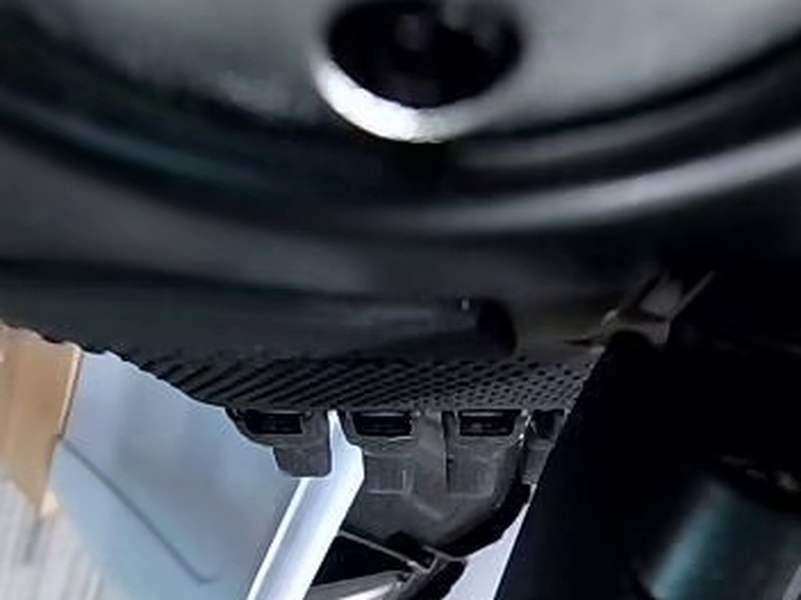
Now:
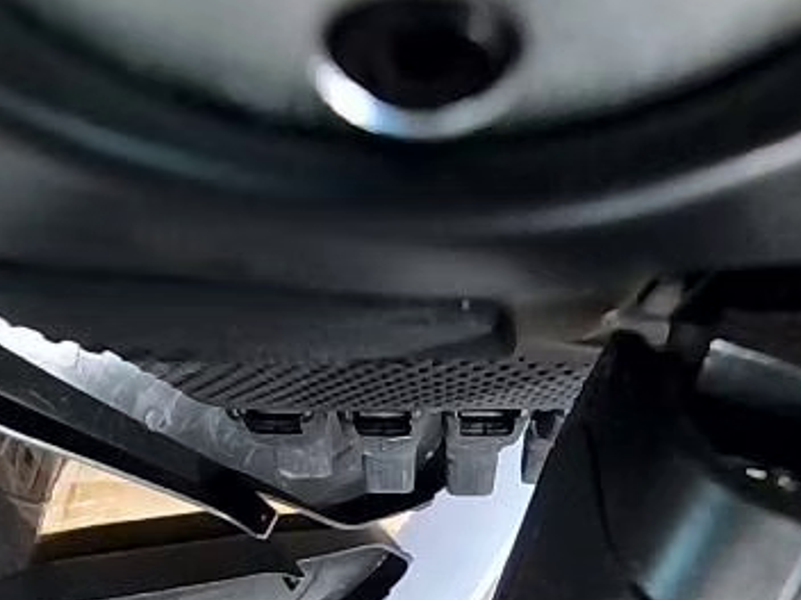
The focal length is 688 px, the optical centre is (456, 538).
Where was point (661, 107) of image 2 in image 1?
on the gripper
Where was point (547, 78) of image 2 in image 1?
on the gripper
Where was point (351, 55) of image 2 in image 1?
on the gripper
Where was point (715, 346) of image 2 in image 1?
on the gripper
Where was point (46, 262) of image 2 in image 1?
on the gripper
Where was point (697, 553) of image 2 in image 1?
on the gripper
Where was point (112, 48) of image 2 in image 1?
on the gripper
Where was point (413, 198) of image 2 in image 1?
on the gripper
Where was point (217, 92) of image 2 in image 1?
on the gripper
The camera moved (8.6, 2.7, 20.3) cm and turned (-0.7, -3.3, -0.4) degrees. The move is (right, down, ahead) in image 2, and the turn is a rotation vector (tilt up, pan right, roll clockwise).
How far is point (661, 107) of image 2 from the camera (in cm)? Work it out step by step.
Match in image 1: it moves with the camera, so can't triangulate
Depth by eye ≈ 4.4 cm
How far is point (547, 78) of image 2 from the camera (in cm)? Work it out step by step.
Match in image 1: it moves with the camera, so can't triangulate
Depth by eye ≈ 4.3 cm
